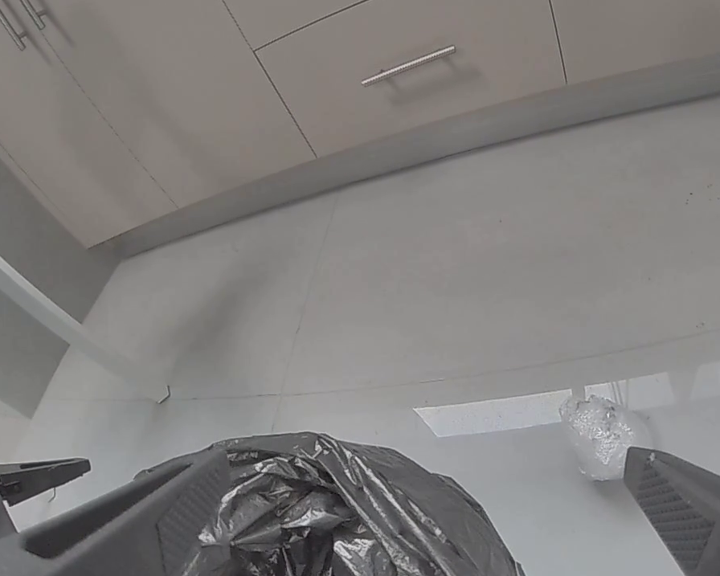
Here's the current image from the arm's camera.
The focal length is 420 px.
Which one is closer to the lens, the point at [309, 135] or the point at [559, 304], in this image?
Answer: The nearer one is the point at [559, 304].
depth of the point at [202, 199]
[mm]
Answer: Roughly 885 mm.
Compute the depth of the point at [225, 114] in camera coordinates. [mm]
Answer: I'd say 709 mm.
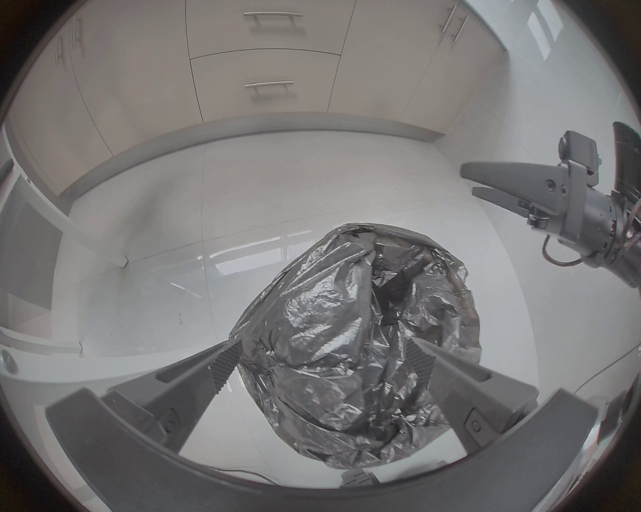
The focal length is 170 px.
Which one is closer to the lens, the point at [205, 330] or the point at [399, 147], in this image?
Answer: The nearer one is the point at [205, 330].
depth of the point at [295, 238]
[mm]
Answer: Roughly 445 mm.
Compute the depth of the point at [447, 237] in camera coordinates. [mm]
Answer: I'd say 564 mm.
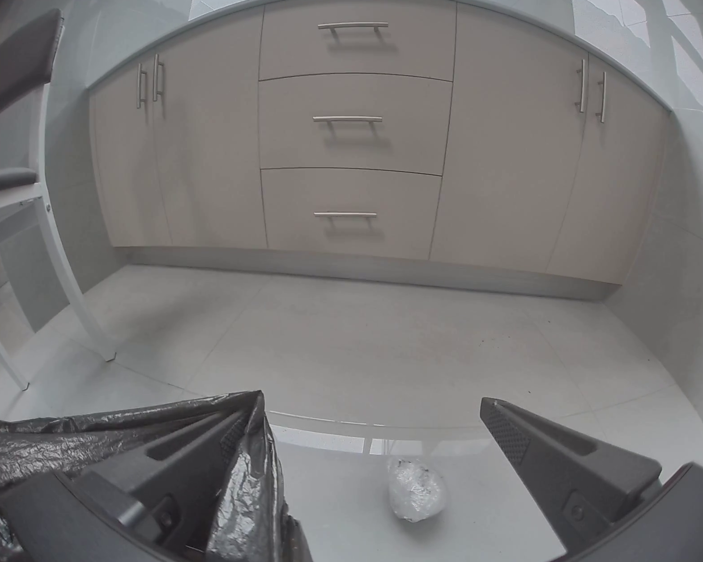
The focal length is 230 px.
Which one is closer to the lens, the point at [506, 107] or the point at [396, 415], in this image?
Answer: The nearer one is the point at [396, 415].
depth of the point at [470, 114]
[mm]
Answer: Roughly 419 mm.
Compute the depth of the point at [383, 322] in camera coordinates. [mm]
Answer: I'd say 558 mm.
